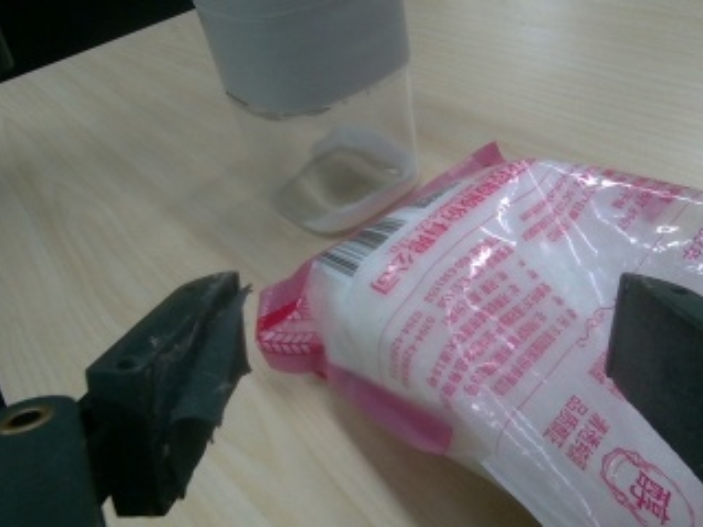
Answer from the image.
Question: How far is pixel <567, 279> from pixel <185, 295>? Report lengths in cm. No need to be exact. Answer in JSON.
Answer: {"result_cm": 11}

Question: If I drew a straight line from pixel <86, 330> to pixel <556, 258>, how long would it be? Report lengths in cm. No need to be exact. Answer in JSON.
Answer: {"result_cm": 20}

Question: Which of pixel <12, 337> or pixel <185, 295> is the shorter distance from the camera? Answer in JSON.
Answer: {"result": "pixel <185, 295>"}

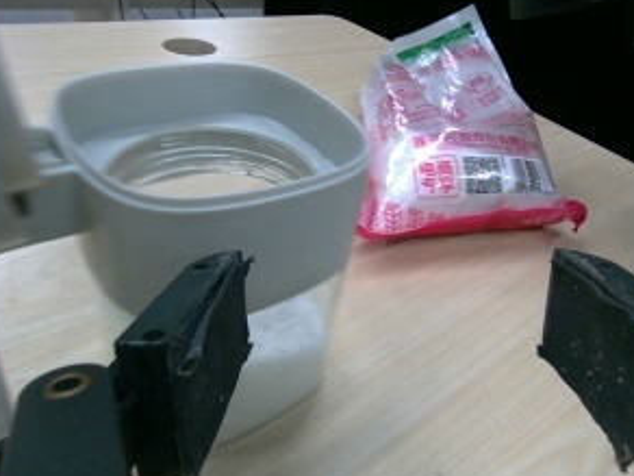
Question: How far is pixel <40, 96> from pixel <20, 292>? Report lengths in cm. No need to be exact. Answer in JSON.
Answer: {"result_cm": 20}

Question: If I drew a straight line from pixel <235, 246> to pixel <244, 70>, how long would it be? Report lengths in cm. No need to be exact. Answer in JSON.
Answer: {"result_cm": 7}

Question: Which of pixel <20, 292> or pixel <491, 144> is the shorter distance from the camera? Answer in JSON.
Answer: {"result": "pixel <20, 292>"}

